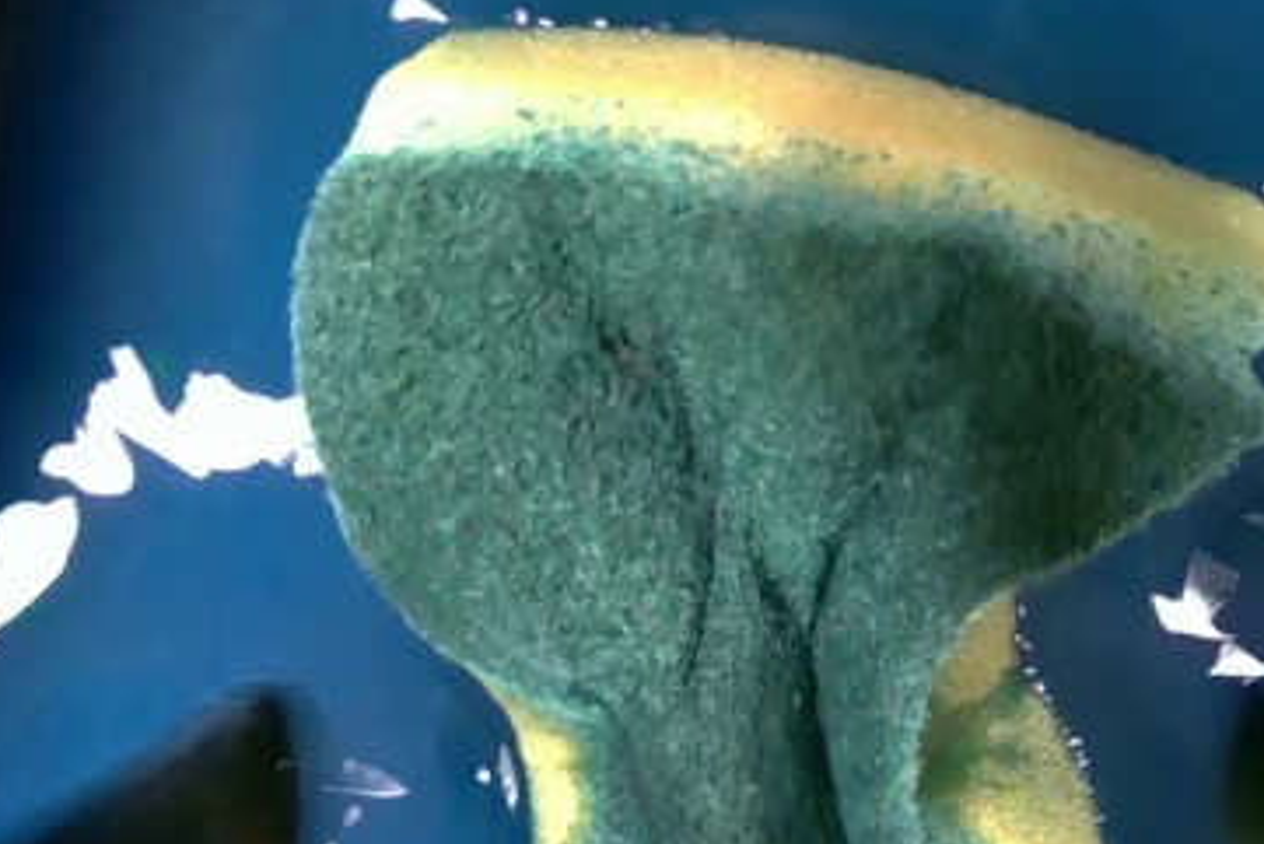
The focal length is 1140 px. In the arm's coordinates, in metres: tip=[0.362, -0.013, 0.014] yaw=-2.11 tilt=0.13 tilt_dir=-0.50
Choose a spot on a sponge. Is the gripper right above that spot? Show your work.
Sponge: at (782, 337)
Spot straight below the gripper: (752, 741)
Error right in the image: about 0.002 m
Error up in the image: about 0.039 m
Image right, in the arm's axes = (cos(yaw), sin(yaw)) = (cos(-2.11), sin(-2.11)) = (-0.513, -0.858)
Image up, in the arm's axes = (-sin(yaw), cos(yaw)) = (0.858, -0.513)
Move = error right * image right + error up * image up = 0.002 * (-0.513, -0.858) + 0.039 * (0.858, -0.513) = (0.032, -0.022) m
Target = tip + move = (0.362, -0.013) + (0.032, -0.022) = (0.394, -0.035) m
Distance to move = sqrt(0.032^2 + (-0.022)^2) = 0.039 m
Lined up (within 0.02 m)? 0.039 >= 0.02, so no
